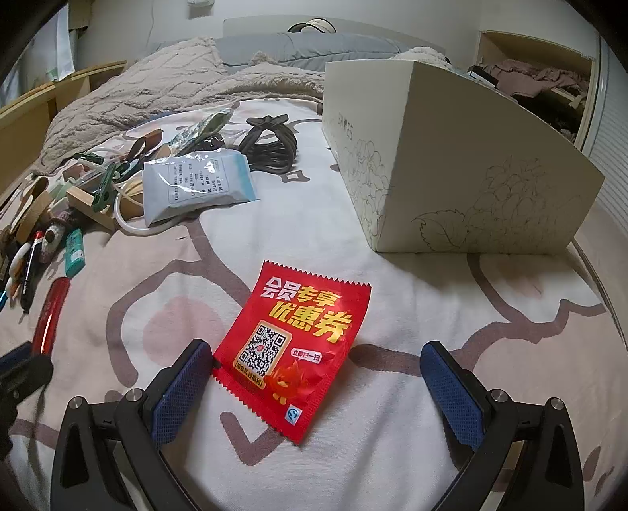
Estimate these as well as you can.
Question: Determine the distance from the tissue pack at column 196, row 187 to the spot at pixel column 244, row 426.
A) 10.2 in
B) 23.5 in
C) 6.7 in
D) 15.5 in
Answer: C)

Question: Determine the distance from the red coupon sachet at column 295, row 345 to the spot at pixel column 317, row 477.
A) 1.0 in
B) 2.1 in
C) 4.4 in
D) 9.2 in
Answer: B)

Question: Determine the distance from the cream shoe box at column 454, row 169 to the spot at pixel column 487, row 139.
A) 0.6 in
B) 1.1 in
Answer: B)

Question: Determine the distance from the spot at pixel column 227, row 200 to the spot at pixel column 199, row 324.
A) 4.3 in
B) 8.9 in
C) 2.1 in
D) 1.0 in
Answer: A)

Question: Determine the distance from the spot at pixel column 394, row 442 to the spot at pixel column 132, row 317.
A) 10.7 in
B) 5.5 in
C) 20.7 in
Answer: B)

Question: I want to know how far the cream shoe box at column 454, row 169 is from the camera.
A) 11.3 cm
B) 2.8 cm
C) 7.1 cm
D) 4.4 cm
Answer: A)

